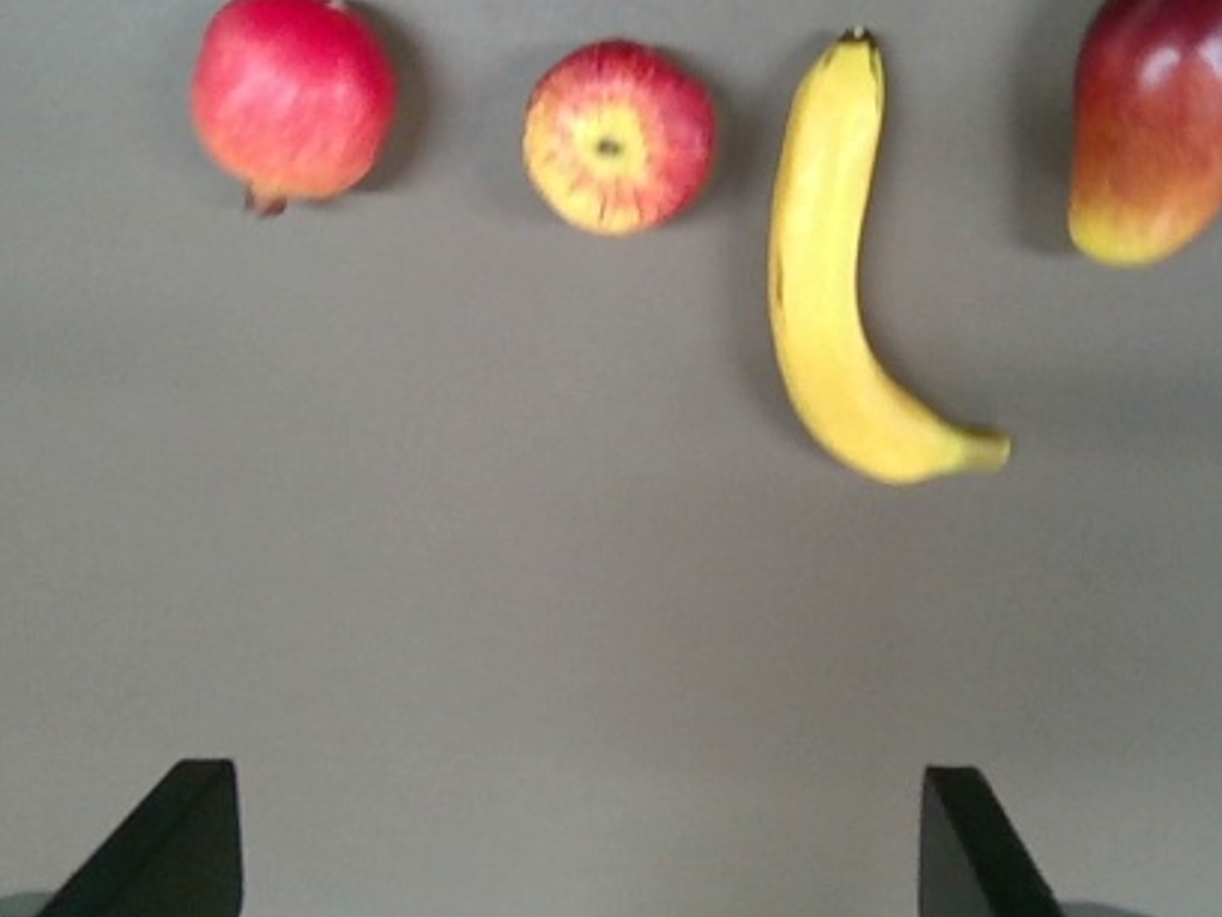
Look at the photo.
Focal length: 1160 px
Distance of the banana @ (838, 303) from the lens in millimeters? Leave out the unit.
=> 461
Range to the apple @ (619, 135) in millimeters? Leave out the unit.
=> 421
Determine the distance from the banana @ (838, 303) to the apple @ (619, 135). Answer in millimeters. Leave out the unit.
=> 111
Would you mind estimating how wide the apple @ (619, 135) is in millimeters? Leave out the unit.
=> 69
